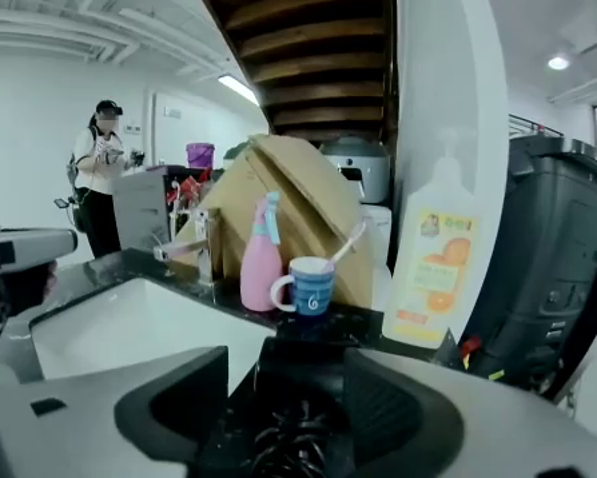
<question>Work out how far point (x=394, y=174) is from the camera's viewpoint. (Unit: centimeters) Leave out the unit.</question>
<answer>193.0</answer>
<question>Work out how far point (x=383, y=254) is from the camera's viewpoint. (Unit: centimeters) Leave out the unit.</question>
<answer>88.5</answer>
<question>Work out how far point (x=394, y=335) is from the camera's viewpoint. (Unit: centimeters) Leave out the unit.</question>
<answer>27.2</answer>
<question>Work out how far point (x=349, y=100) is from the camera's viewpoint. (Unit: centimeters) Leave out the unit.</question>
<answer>169.3</answer>
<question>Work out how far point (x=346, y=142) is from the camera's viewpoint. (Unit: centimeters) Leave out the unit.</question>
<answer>124.3</answer>
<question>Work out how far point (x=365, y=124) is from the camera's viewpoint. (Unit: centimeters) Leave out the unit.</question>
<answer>192.3</answer>
